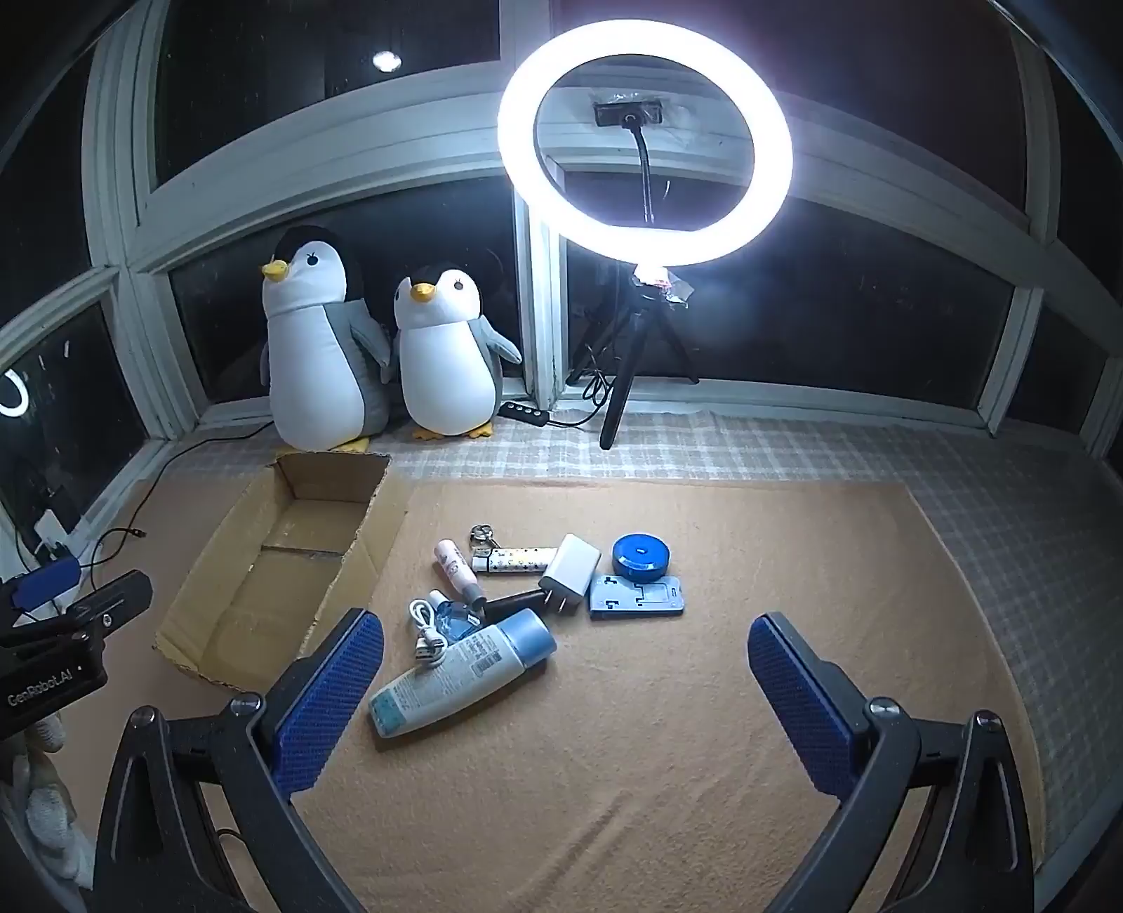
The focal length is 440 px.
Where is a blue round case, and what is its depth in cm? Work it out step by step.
Position in the image: (640, 556)
Edge pixels: (611, 559), (669, 559)
Apparent size = 669 - 611 = 58 px
Actual size ~ 5.0 cm
Distance from the camera = focal length * actual size / apparent size = 440 * 5.0 / 58 = 37.9 cm
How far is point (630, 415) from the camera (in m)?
0.57
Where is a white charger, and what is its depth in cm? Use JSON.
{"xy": [570, 565], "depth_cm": 34.3}
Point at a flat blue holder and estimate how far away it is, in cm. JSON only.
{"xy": [635, 597], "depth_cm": 34.4}
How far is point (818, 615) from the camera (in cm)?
32.2
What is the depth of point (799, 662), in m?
0.08
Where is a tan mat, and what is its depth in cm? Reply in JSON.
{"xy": [632, 772], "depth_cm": 23.9}
